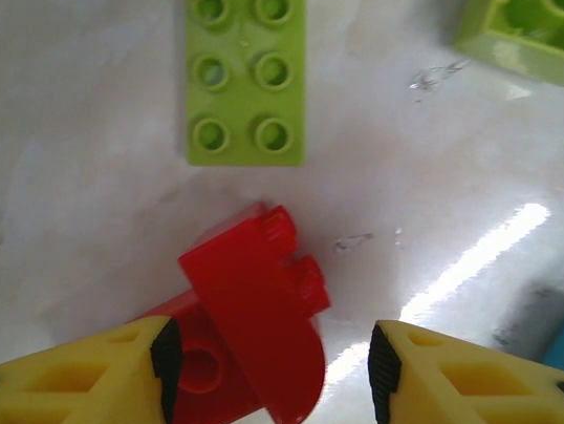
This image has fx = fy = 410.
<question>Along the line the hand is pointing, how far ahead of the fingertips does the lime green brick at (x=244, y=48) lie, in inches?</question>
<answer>1.7 inches in the pointing direction.</answer>
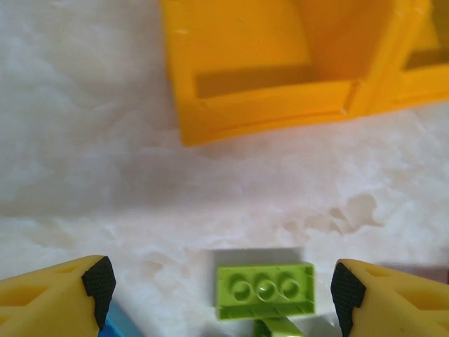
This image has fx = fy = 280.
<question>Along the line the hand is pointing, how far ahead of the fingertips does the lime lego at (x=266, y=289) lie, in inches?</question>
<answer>2.2 inches in the pointing direction.</answer>
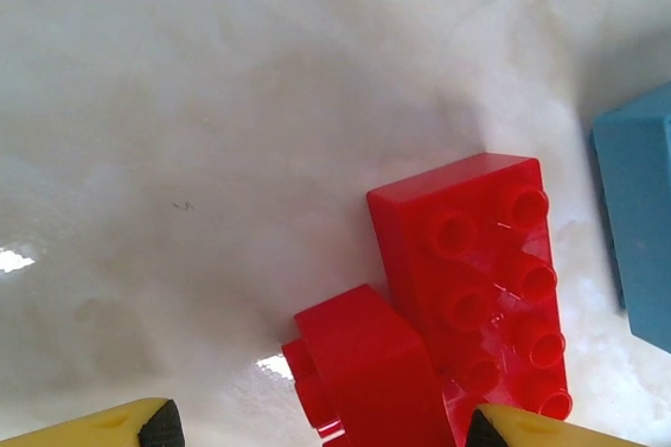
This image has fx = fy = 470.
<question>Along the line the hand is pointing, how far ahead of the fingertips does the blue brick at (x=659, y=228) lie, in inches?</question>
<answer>1.1 inches in the pointing direction.</answer>
